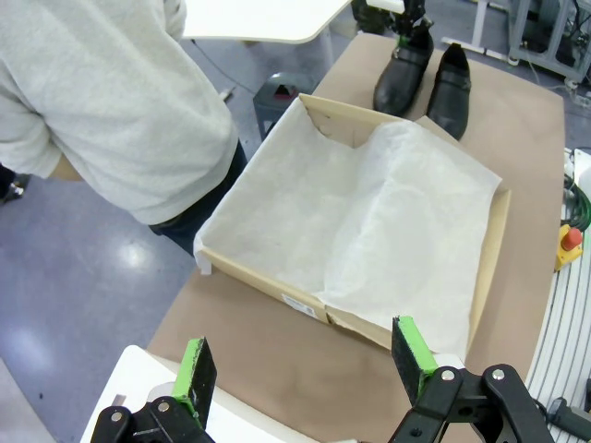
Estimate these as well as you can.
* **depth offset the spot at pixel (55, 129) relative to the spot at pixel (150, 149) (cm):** -11.5
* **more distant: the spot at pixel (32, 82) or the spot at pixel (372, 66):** spot at pixel (372, 66)
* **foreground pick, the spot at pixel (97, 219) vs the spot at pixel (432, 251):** spot at pixel (432, 251)
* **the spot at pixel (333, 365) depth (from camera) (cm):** 47.7
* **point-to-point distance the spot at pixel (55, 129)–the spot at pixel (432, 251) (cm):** 64.7
